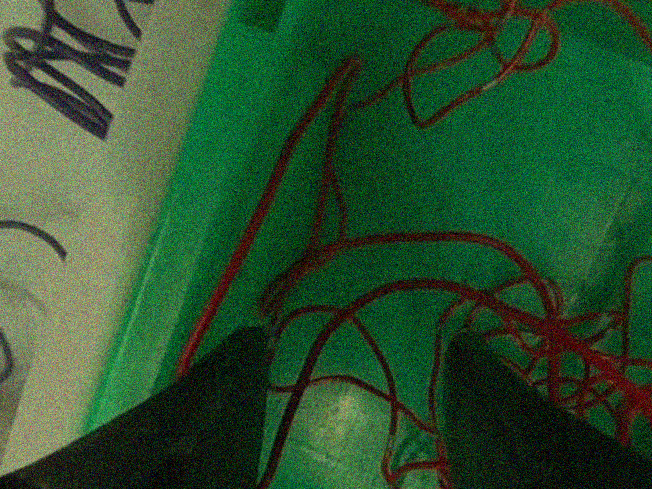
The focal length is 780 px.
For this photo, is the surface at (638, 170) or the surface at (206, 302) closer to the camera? surface at (206, 302)
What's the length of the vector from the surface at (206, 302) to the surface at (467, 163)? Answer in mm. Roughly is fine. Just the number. 82
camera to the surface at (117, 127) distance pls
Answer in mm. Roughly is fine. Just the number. 116
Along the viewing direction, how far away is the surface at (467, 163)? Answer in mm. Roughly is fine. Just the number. 183
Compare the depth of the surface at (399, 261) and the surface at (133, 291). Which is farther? surface at (399, 261)
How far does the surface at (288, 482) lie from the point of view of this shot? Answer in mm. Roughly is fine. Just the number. 201
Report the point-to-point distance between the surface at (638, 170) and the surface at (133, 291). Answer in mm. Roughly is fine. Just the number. 120
